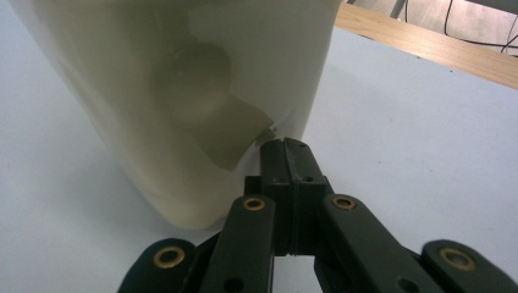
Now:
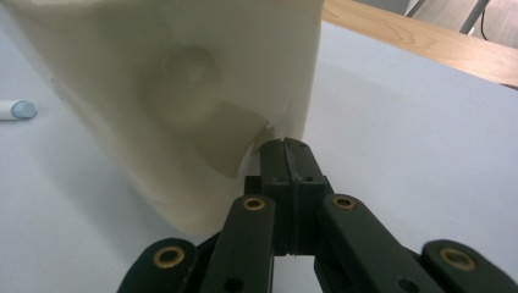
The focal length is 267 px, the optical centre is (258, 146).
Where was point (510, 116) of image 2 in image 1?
[340, 48]
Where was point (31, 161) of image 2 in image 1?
out of view
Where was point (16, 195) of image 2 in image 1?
out of view
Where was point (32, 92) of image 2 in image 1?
out of view
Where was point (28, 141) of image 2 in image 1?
out of view
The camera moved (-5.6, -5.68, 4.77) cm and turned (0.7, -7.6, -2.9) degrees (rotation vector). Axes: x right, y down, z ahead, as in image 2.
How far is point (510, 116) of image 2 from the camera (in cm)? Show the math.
Match in image 1: (340, 48)
Lens distortion: small
With the camera's turn undone = (340, 48) rotated by (-0.7, 7.6, 2.9) degrees = (385, 52)
Shift in x = 385 − 510 = -125 px
Pixels from centre = 385 − 258 = 127 px
Depth = (focal length × move right − pixels from centre × move ahead) ÷ shift = (267 × (-5.6) − 127 × 4.77) ÷ (-125) = (-1495.2 − 605.79) ÷ (-125) = -2100.99 ÷ (-125) = 16.8 cm
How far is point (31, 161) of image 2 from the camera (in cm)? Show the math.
Match in image 1: out of view, so can't triangulate
Depth ≈ 15.2 cm
